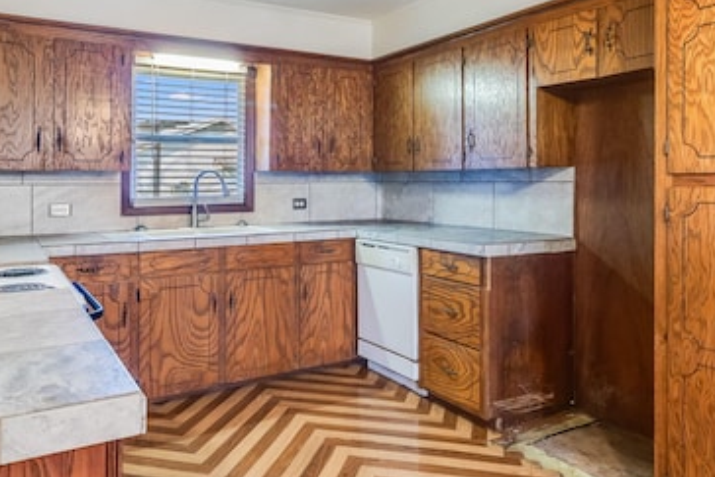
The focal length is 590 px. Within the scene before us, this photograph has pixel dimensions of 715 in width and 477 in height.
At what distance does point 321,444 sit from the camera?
9.44 feet

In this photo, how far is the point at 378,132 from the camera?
4345mm

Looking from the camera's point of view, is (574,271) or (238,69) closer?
(574,271)

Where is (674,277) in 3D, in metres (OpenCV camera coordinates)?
(1.16, 0.14, 2.17)

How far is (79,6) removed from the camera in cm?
340

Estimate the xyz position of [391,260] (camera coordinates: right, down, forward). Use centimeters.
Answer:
(21, 12, 363)

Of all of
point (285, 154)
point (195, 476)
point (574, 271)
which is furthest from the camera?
point (285, 154)

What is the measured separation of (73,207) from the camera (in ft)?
11.8

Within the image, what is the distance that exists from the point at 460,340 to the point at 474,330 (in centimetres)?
12

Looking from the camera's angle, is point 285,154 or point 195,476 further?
point 285,154

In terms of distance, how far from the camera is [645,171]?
9.53 feet

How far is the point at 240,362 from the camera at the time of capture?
142 inches

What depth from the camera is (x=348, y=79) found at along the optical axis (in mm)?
4282

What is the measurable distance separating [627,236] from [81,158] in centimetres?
304

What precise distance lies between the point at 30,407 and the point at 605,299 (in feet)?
9.58

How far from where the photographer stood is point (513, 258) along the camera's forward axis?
3.09 m

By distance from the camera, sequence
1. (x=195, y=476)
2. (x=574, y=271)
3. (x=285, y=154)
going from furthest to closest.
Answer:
(x=285, y=154), (x=574, y=271), (x=195, y=476)

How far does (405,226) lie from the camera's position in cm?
419

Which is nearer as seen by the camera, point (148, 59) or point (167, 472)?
point (167, 472)

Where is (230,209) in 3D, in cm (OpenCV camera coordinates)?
(-89, -22, 413)

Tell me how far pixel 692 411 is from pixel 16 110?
137 inches

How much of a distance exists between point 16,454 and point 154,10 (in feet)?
11.2

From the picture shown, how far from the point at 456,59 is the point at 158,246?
6.91ft
